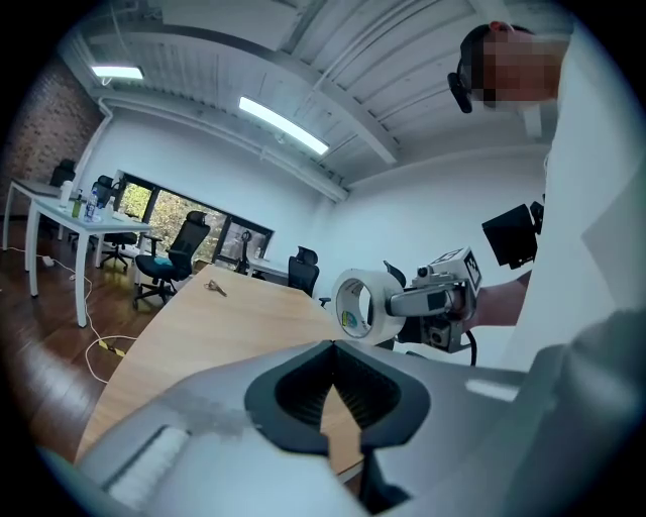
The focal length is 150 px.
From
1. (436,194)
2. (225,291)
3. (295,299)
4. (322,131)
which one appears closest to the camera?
(225,291)

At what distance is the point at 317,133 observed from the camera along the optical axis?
199.3 centimetres

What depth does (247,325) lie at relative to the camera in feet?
1.590

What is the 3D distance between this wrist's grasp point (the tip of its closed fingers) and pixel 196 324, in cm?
47.6

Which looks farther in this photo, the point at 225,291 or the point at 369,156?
the point at 369,156

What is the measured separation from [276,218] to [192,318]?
2.764 meters

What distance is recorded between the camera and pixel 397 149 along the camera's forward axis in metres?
1.712

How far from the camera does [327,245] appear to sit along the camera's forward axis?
2752 mm

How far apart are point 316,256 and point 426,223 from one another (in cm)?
123.1

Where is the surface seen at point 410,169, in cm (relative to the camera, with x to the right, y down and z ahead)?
(106.0, -116.7, 161.3)

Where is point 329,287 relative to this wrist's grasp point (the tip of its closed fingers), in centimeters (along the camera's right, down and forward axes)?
(4.3, 35.4, 225.6)

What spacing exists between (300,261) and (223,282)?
101.8 centimetres

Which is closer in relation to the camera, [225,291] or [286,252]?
[225,291]

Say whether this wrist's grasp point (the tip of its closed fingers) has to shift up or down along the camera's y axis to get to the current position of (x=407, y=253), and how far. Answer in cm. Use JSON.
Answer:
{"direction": "up", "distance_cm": 13.1}

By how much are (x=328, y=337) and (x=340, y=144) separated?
2.660 metres

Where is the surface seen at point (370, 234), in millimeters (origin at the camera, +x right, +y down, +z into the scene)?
(597, -357, 1979)

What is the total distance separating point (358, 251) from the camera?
207.4 centimetres

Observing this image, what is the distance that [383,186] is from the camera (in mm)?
2005

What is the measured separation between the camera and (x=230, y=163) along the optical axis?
2.237 m

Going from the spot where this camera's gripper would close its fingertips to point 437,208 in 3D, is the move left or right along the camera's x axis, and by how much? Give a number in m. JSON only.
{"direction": "right", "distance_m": 1.114}

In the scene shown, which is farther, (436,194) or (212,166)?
(212,166)

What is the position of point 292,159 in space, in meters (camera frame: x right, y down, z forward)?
(-0.549, -1.654, 2.161)

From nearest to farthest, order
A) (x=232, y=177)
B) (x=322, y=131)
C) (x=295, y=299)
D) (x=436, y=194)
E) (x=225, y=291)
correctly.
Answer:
1. (x=225, y=291)
2. (x=295, y=299)
3. (x=436, y=194)
4. (x=322, y=131)
5. (x=232, y=177)

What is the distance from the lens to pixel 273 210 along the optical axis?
281.3 centimetres

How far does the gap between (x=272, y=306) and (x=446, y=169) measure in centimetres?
207.6

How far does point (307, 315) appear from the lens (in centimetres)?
80.8

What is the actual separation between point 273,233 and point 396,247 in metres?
2.309
